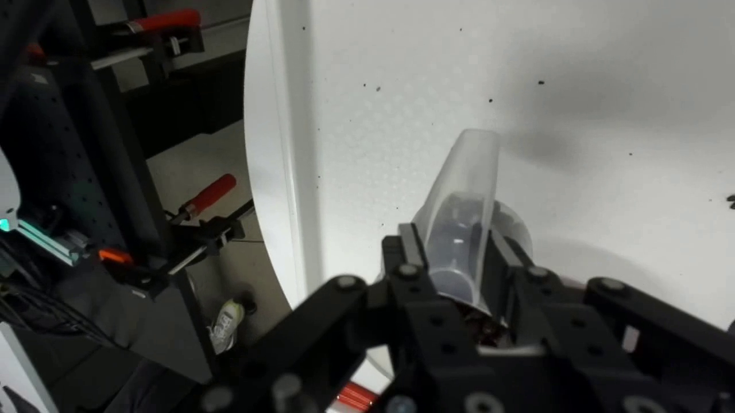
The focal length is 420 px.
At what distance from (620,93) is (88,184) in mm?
444

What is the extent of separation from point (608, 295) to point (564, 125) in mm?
183

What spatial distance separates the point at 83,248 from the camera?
1.478ft

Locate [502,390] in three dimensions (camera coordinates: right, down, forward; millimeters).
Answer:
(24, 33, 75)

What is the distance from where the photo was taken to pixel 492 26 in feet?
0.856

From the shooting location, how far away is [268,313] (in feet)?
6.493

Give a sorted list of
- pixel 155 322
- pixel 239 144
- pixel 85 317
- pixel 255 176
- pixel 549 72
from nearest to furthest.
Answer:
pixel 549 72 → pixel 255 176 → pixel 155 322 → pixel 85 317 → pixel 239 144

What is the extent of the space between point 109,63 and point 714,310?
1.558 feet

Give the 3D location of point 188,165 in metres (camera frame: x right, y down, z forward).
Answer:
(-0.706, -0.161, 1.648)

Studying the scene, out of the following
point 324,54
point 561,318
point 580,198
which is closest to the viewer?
point 561,318

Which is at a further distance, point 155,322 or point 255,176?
point 155,322

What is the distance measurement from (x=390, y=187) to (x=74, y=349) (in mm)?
1924

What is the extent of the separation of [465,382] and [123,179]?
40.4cm

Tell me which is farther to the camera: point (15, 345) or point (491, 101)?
point (15, 345)

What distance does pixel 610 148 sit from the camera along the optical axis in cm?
26.6

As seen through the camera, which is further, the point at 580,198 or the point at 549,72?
the point at 580,198

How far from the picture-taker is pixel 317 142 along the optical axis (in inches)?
14.45

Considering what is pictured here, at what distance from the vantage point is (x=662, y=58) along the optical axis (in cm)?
23.2

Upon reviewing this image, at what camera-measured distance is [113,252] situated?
433mm

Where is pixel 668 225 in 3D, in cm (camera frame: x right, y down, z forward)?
(19.5, 1.2, 27.5)

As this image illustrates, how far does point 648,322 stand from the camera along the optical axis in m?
0.107

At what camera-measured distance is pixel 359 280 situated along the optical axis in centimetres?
12.0

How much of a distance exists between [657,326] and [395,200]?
26.6 centimetres
